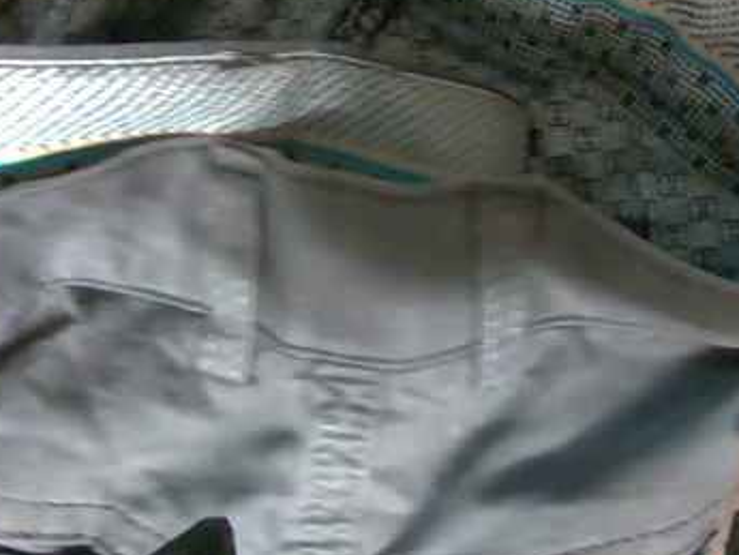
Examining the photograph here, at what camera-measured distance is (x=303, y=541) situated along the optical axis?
7.91 inches

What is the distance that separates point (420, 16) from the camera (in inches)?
7.09

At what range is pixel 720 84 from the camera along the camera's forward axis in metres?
0.159

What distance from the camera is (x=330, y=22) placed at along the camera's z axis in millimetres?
185

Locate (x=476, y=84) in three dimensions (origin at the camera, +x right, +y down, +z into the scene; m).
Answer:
(0.028, -0.049, 0.178)

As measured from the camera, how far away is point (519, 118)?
0.177 m

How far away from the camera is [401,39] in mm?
182

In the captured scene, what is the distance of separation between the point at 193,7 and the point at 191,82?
24 millimetres

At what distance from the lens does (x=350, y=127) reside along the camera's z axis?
0.591 feet

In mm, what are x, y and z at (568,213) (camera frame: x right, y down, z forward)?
(48, -15, 163)

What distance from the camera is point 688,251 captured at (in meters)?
0.173

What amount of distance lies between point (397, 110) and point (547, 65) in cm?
4.0

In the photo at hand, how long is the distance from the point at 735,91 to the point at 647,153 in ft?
0.084

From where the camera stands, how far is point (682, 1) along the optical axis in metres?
0.153

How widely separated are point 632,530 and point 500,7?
5.66 inches

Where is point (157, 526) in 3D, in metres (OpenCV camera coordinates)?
(-0.063, 0.076, 0.218)

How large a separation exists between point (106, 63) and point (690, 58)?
14.1 centimetres

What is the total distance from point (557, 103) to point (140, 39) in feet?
0.360
